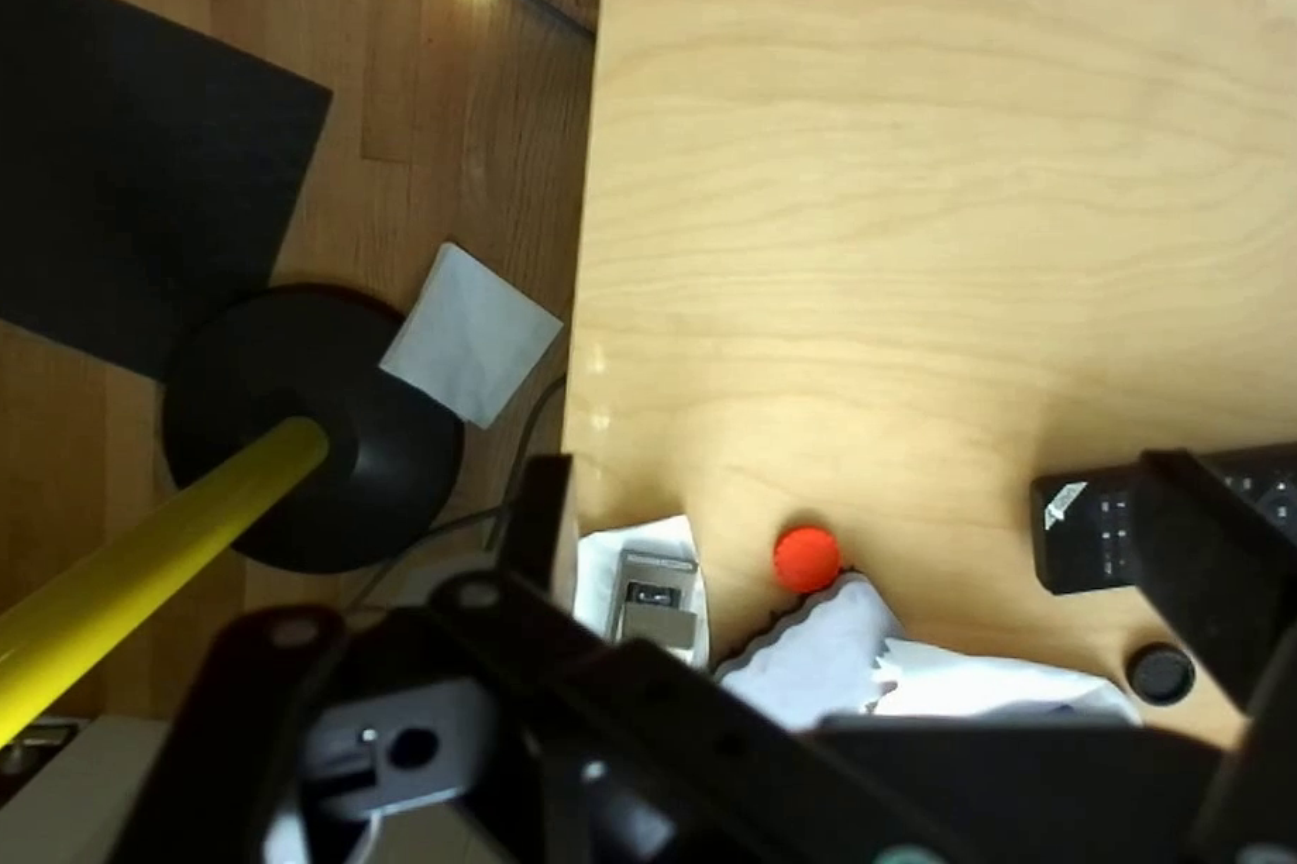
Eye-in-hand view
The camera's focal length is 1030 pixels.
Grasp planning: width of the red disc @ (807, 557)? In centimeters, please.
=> About 3.3 cm across.
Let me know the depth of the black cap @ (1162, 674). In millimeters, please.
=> 503 mm, roughly.
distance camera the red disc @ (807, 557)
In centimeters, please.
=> The depth is 48.8 cm.
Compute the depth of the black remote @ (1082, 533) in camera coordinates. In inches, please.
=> It's about 18.4 in away.
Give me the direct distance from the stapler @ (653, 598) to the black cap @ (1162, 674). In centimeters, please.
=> I'd say 25.2 cm.
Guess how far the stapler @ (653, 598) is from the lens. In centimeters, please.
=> Depth: 48.0 cm.
